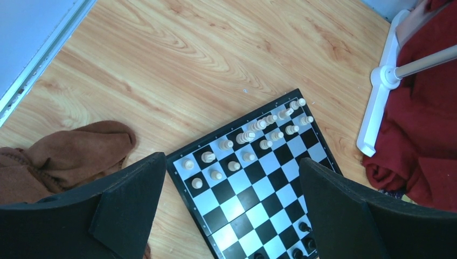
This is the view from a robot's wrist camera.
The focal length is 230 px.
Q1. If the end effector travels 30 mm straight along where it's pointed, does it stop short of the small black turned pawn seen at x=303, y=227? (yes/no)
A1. yes

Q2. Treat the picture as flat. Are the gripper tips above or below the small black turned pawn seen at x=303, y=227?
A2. above

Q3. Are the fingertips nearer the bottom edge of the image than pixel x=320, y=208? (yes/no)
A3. no

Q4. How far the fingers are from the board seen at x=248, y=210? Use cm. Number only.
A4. 26.1

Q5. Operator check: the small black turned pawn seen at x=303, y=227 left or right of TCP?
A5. right

